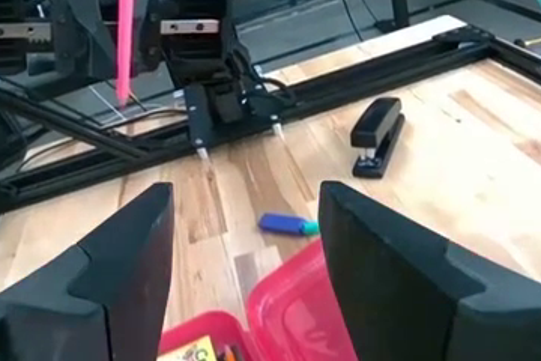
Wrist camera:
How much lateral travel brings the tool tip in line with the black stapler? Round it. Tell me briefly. 0.17m right, more or less.
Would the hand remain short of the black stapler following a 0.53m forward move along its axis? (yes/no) no
